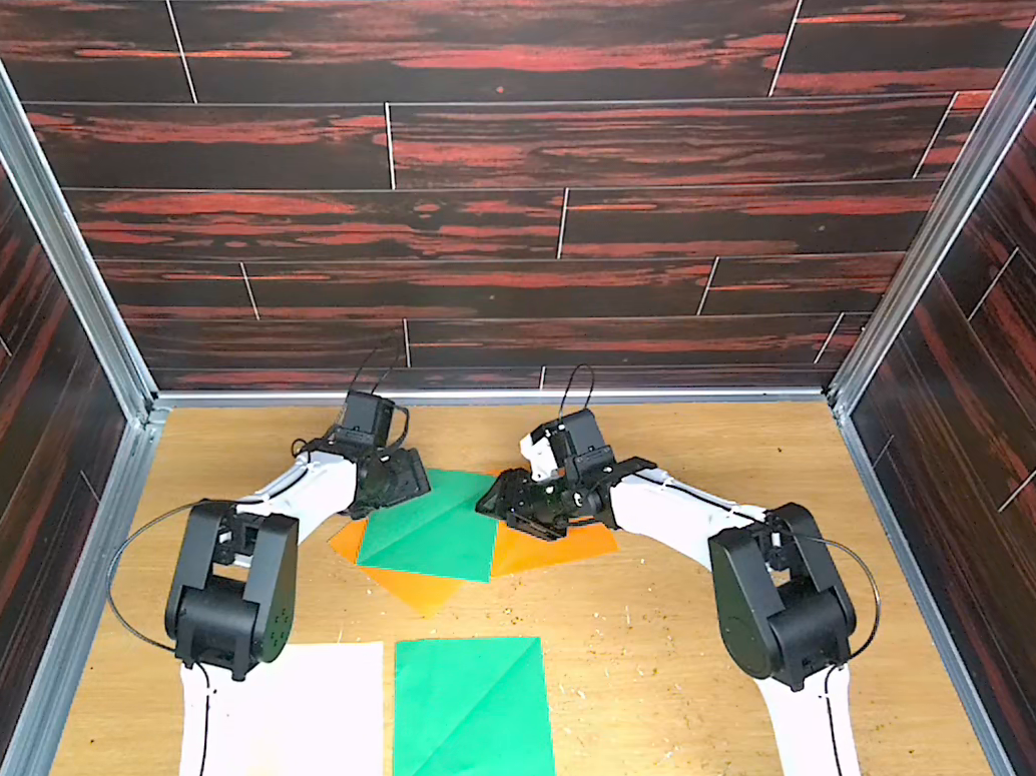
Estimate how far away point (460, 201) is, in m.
0.973
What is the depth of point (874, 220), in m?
1.015
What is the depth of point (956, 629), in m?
0.994
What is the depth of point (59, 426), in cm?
103.5
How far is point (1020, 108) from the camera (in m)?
0.864
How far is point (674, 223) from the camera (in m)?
0.999
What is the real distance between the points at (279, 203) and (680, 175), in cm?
52.1
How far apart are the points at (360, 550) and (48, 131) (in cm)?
66.0
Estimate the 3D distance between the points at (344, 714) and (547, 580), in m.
0.323
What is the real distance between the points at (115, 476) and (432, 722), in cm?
66.9
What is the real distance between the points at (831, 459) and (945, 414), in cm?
18.4
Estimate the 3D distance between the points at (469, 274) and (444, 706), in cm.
59.3
